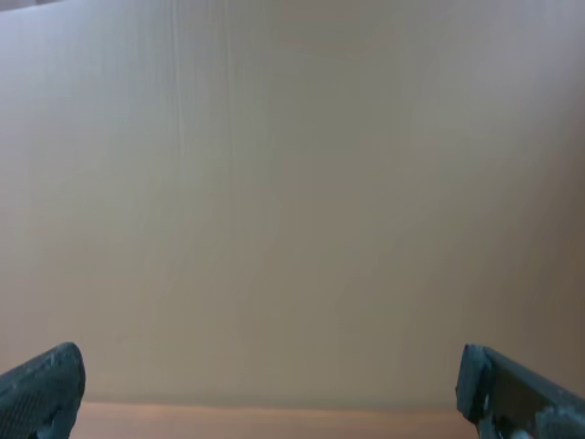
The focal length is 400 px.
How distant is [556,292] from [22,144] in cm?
92.4

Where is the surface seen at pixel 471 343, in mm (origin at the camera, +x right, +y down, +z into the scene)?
(275, 191, 618)

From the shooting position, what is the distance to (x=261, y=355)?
673 millimetres

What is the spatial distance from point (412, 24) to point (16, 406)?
660 millimetres

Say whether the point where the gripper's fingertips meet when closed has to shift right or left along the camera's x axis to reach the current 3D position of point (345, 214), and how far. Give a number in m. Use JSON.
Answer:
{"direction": "right", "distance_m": 0.088}

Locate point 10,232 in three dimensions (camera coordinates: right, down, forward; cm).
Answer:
(-53.5, 2.4, 72.3)

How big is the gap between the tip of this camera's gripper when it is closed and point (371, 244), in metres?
0.553

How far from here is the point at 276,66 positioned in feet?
2.059

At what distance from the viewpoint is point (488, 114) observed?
59.5 centimetres

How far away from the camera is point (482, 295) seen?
2.008 ft

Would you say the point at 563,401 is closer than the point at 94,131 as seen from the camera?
Yes

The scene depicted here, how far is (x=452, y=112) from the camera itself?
0.601m

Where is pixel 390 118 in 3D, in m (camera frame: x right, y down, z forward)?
(0.150, -0.155, 0.613)

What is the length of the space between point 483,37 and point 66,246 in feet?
2.557

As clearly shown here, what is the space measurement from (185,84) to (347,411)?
59.8 centimetres

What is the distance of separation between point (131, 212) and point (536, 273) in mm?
662

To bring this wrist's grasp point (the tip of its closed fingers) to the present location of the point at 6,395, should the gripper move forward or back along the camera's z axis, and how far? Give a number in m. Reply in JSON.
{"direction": "back", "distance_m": 0.029}

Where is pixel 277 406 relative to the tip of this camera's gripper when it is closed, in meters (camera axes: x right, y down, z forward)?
(-0.023, 0.284, 0.576)

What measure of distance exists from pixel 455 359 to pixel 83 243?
66.6 centimetres

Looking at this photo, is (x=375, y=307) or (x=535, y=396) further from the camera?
(x=375, y=307)

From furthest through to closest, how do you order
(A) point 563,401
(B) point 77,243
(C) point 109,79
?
(B) point 77,243
(C) point 109,79
(A) point 563,401

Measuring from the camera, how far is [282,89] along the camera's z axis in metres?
0.630

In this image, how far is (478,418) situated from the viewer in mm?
91

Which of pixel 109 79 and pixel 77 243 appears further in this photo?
pixel 77 243

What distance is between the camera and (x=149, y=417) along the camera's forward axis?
657 mm

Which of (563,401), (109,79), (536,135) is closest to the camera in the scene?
(563,401)

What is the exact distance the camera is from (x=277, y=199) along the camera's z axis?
2.126ft
